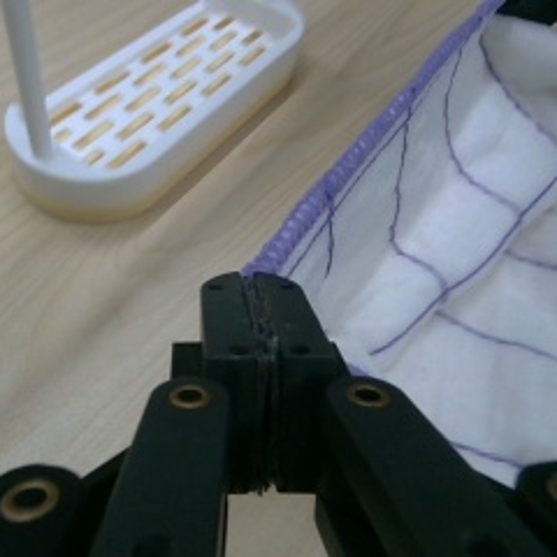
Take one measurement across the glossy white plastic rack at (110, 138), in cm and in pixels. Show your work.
Real size ≈ 10.5 cm
Edges: (8, 110), (254, 110)
Apparent size = 254 - 8 = 246 px
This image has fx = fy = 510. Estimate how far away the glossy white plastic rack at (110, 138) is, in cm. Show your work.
Distance from the camera = focal length * real size / apparent size = 510 * 10.5 / 246 = 21.8 cm
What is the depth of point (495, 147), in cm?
21.5
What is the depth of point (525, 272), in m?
0.202
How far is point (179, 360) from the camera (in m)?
0.088
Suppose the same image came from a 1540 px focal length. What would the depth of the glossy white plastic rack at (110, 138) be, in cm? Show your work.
Distance from the camera = focal length * real size / apparent size = 1540 * 10.5 / 246 = 65.7 cm
